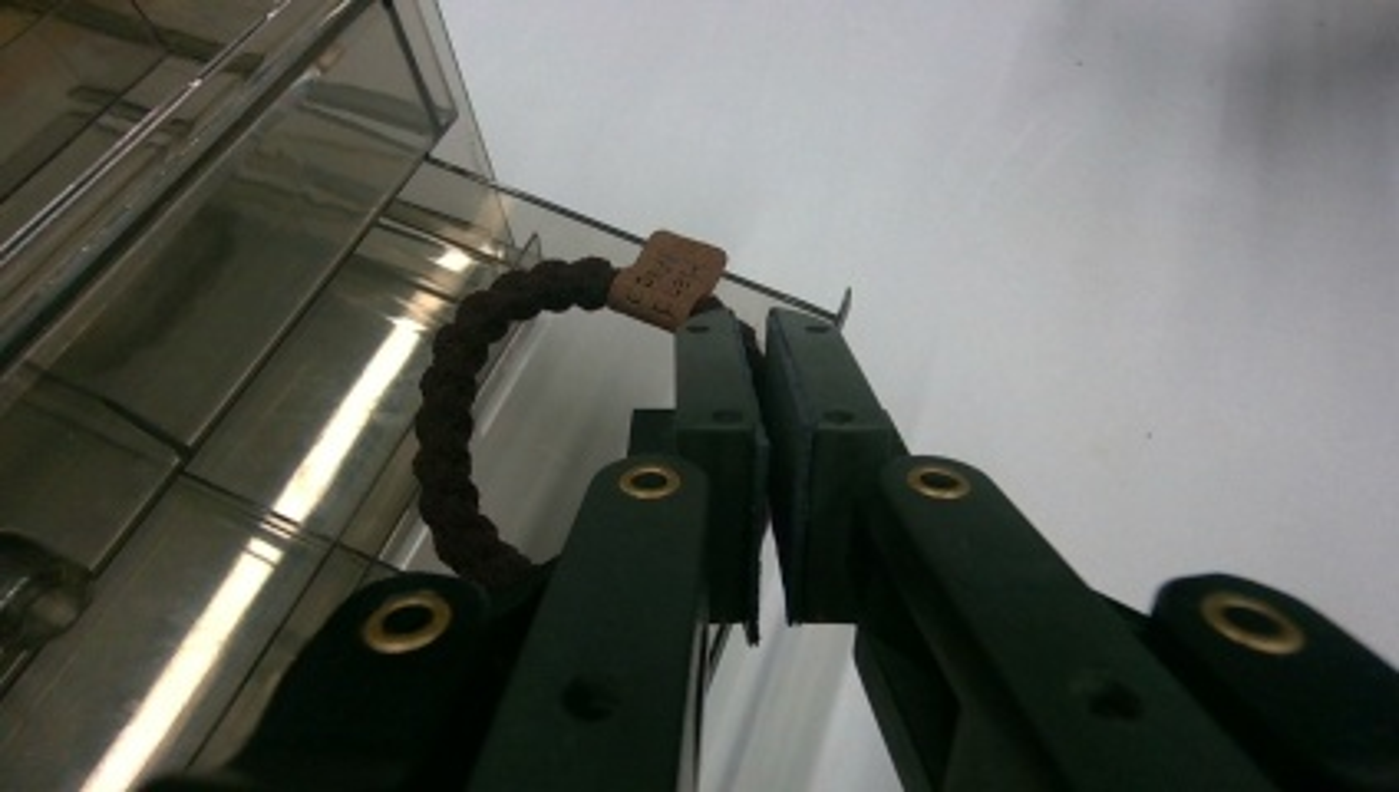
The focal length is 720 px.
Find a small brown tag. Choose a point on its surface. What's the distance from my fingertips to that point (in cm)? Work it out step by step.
Where the fingertips would meet: at (763, 409), depth ≈ 11.2 cm
Small brown tag: at (661, 285), depth ≈ 10.3 cm
Ahead = object depth - fingertip depth = 10.3 - 11.2 = -0.9 cm
Right of the fingertips ≈ -1.5 cm
Down from the fingertips ≈ -1.8 cm
Total distance = √(ahead² + right² + down²) = √((-0.9)² + (-1.5)² + (-1.8)²) = 2.5 cm
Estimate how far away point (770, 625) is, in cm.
16.4
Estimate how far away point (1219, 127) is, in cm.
24.3
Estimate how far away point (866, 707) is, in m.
0.155
